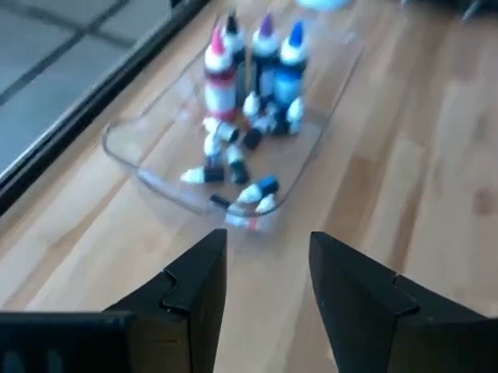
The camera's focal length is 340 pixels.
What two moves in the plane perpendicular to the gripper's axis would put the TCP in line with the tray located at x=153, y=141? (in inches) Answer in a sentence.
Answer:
The alignment correction needed for the tray located at x=153, y=141 in the gripper's own frame is 4.9 inches to the left and 1.2 inches down.
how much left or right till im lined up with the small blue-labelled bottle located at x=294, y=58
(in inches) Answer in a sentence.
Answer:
In the left-right direction, the small blue-labelled bottle located at x=294, y=58 is displaced from the claw by 1.7 inches to the right.
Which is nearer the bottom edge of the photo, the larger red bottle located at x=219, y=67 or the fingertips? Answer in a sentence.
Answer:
The fingertips are nearer the bottom of the photo than the larger red bottle located at x=219, y=67.
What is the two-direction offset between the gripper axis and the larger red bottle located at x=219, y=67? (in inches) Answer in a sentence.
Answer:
The in-plane displacement from the gripper axis to the larger red bottle located at x=219, y=67 amounts to 1.5 inches to the left and 2.2 inches up.
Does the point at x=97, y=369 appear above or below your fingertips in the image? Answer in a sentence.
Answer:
In the image, the point at x=97, y=369 is below the fingertips.
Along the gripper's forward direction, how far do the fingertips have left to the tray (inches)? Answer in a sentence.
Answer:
The forward offset of the tray from the gripper's fingertips along the approach axis is 12.6 inches.
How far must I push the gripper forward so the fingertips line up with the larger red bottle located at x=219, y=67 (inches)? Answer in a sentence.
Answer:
Projected onto the approach axis, the distance from the fingertips to the larger red bottle located at x=219, y=67 comes to 11.4 inches.
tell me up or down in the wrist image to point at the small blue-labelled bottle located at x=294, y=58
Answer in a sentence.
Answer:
For the fingers to point right at the small blue-labelled bottle located at x=294, y=58, the wrist-cam view says move up.
